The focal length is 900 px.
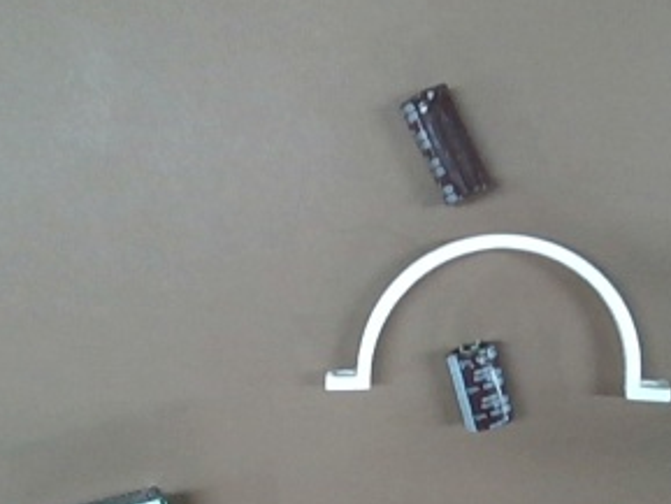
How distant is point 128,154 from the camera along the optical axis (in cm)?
53.9

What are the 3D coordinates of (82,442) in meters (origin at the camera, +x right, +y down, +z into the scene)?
(-0.154, 0.117, 0.553)

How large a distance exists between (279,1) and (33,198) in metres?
0.183

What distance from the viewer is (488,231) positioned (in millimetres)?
523

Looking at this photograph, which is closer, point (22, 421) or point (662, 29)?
point (662, 29)

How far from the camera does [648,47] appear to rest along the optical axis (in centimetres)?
50.8

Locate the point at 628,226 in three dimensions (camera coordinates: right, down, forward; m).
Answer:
(0.169, -0.014, 0.514)

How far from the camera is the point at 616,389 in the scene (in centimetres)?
52.1

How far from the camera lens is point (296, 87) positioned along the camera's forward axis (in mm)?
528

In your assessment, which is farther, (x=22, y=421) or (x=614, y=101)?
(x=22, y=421)

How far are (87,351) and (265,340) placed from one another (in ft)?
0.356

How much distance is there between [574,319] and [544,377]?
3.9cm

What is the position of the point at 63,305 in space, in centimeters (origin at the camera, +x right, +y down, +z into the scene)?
(-16.1, 3.3, 54.8)

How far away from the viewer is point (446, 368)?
0.530 m

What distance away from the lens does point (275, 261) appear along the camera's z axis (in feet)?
1.756

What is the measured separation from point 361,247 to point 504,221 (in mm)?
85

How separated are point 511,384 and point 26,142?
0.317 m

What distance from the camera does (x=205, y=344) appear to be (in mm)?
542

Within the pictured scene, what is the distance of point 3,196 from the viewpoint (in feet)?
1.795

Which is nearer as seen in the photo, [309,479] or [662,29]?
[662,29]

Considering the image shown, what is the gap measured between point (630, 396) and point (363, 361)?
0.503 ft
